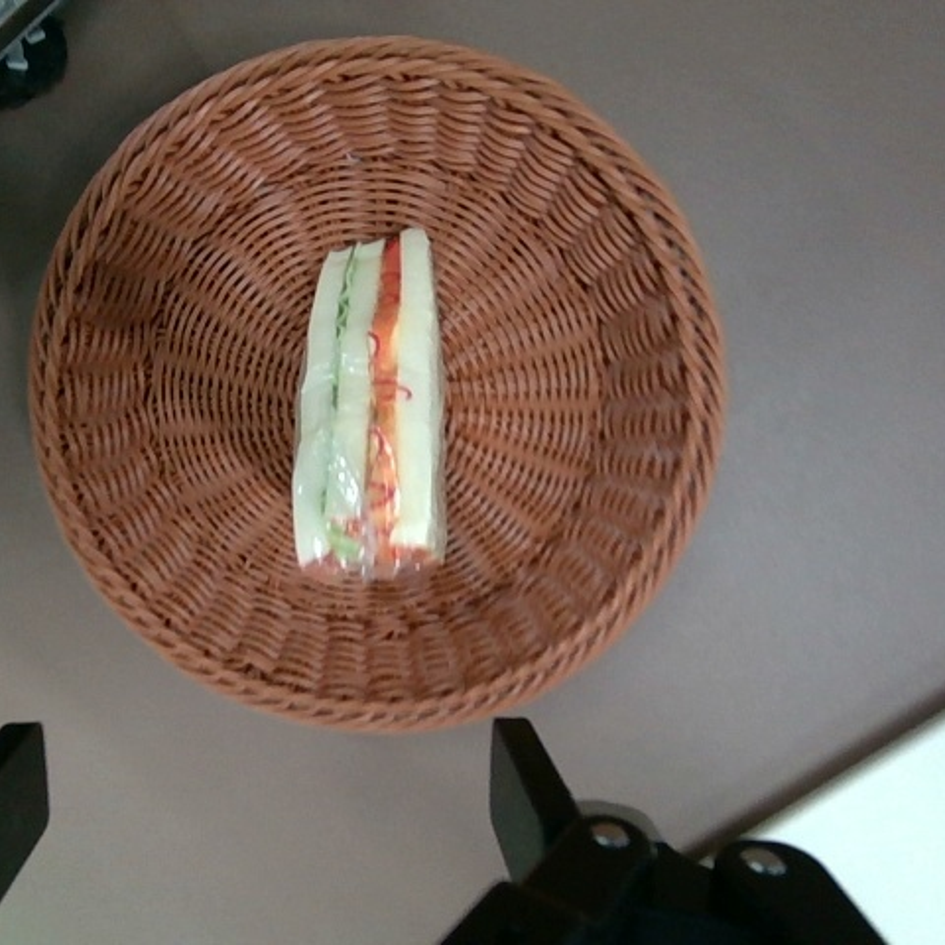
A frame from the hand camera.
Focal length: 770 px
If you measured both the basket located at (571, 564) and the sandwich, which would turn out narrower?
The sandwich
The sandwich is where the basket located at (571, 564) has to end up. Which way does it move, left or right?
Left
Compared to the basket located at (571, 564), is the sandwich down or up on screen?
Up
